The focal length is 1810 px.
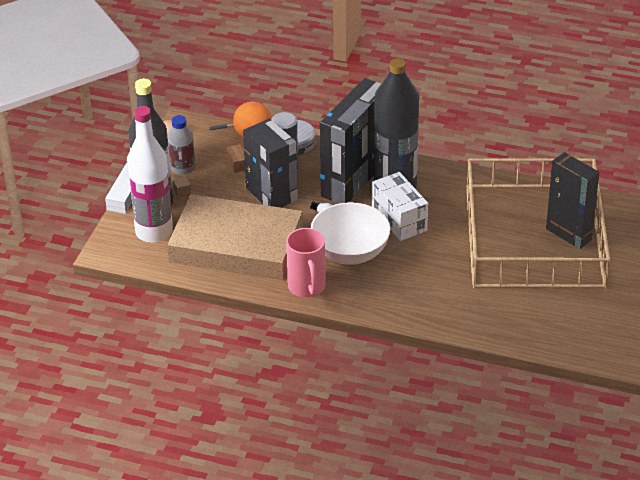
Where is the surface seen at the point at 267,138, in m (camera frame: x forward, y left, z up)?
(3.605, 0.104, 0.202)

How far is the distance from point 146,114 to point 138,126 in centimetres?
3.3

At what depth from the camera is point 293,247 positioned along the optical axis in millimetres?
3480

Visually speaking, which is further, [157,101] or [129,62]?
[157,101]

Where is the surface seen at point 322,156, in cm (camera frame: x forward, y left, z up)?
(363.2, -0.5, 16.7)

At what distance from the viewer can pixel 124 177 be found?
3713mm

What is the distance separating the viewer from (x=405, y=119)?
3.564 m

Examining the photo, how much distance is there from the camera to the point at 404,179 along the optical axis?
3630 millimetres

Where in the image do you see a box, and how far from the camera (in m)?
(572, 200), 3.519 m

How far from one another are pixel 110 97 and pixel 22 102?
759mm

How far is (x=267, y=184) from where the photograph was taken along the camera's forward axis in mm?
3635

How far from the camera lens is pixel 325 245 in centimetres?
357.9

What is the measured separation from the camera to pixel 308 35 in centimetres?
563.7

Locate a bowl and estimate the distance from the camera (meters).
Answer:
(352, 232), 3.612 meters

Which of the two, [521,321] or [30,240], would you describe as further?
[30,240]

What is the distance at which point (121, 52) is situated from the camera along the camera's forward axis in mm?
4802

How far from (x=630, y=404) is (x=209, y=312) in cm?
110.5

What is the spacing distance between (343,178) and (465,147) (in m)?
1.627

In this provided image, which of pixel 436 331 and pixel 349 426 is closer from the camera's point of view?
pixel 436 331
